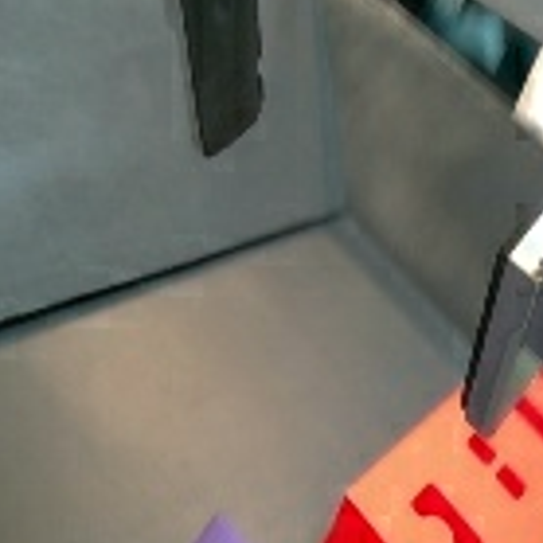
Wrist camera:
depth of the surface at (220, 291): 49.2 cm.
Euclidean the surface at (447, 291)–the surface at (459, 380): 7.7 cm.
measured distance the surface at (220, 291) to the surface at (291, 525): 17.0 cm.
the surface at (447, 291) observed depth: 57.3 cm.
